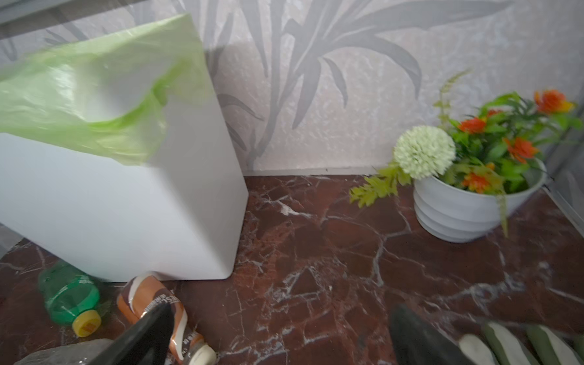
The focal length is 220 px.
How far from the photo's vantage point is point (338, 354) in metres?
0.274

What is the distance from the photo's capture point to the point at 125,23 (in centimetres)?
40.8

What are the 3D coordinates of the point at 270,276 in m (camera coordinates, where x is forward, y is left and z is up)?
(0.356, 0.037, -0.145)

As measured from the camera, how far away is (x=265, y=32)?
0.390m

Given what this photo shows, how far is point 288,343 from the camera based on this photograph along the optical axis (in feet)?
0.944

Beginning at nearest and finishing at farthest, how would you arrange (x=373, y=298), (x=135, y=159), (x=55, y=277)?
(x=135, y=159) → (x=373, y=298) → (x=55, y=277)

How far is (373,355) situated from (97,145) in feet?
1.162

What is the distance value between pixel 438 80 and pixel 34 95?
0.517 m

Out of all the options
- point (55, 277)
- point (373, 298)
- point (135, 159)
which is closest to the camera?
point (135, 159)

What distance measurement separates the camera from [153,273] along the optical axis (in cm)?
35.6

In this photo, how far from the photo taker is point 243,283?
13.91 inches

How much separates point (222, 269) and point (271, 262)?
8.1 centimetres

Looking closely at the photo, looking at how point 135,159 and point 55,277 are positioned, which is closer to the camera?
point 135,159

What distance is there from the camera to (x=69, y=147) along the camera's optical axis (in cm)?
17.4

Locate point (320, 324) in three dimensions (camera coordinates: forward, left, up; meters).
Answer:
(0.299, -0.037, -0.181)

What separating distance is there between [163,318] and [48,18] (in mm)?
657

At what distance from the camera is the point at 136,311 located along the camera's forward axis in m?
0.283

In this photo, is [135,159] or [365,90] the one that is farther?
[365,90]

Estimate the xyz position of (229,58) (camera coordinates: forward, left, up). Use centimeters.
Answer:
(42.5, 12.3, 22.5)

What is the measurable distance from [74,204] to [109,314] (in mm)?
222

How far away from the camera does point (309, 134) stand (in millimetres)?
503

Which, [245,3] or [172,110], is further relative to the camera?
[245,3]

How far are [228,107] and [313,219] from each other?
297 millimetres
